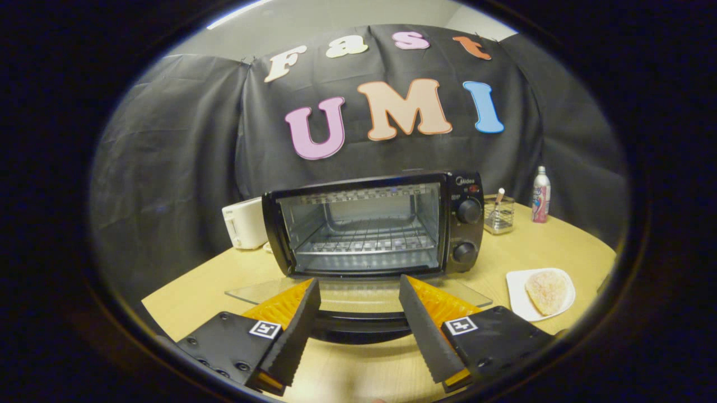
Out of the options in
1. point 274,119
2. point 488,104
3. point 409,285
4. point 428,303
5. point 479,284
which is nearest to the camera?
point 428,303

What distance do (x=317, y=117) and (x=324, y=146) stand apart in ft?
0.548

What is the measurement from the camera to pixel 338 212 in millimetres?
475

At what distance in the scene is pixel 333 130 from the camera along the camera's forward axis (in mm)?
710

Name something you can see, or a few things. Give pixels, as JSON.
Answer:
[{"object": "white plate", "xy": [517, 297]}, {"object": "door handle", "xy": [361, 327]}, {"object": "tabletop", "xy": [560, 246]}]

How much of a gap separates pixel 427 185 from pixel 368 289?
20.7 cm

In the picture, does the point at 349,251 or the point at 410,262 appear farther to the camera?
the point at 349,251

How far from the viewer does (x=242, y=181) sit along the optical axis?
0.835 meters

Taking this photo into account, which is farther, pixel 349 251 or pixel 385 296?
pixel 349 251

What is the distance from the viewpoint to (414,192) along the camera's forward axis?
247mm

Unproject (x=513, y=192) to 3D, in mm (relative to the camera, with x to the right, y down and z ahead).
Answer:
(695, -85, 636)

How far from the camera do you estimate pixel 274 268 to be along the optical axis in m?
0.368

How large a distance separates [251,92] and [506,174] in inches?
57.03

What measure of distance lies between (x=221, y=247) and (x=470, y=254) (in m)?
1.032

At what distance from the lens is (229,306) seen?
217mm

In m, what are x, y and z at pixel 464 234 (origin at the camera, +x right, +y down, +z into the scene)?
(0.147, 0.043, 0.235)

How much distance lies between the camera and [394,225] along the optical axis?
0.433m

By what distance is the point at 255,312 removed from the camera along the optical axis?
3.06 inches
